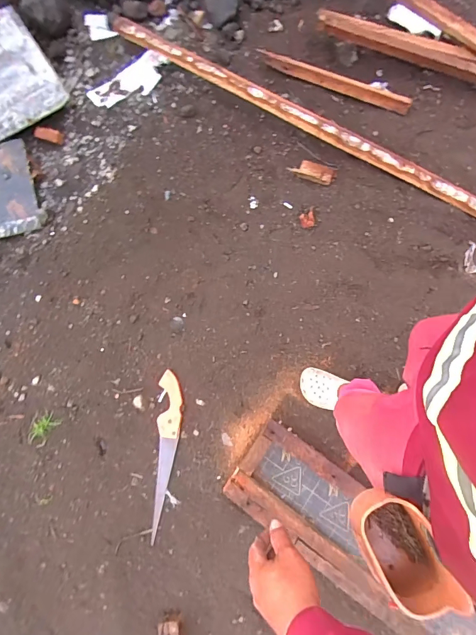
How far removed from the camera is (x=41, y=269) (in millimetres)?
1365

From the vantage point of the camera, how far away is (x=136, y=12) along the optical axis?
1399 millimetres

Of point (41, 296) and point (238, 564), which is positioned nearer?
point (238, 564)

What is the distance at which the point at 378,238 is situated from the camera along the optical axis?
4.127 ft

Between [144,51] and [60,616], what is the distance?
1870 mm

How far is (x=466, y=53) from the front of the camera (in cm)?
120.0

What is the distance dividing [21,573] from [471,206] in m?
1.76

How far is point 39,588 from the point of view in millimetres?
1168

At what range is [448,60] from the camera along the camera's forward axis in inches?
48.66

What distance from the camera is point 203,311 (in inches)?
51.48

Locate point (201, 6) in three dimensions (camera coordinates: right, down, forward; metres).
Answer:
(-0.149, -1.274, 1.451)

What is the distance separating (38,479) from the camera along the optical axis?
1226mm

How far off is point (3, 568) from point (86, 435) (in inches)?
15.86

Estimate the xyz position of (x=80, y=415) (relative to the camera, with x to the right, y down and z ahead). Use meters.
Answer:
(-0.500, 0.306, 1.268)

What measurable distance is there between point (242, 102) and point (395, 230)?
0.78 m

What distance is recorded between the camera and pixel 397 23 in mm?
1338

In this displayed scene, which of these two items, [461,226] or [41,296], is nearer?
[461,226]

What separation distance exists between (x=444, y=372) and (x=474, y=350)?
0.100 ft

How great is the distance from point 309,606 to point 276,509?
78.0 centimetres

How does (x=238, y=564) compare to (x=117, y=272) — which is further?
(x=117, y=272)

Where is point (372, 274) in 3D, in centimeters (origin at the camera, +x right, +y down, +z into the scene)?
(45.6, -14.7, 125.5)
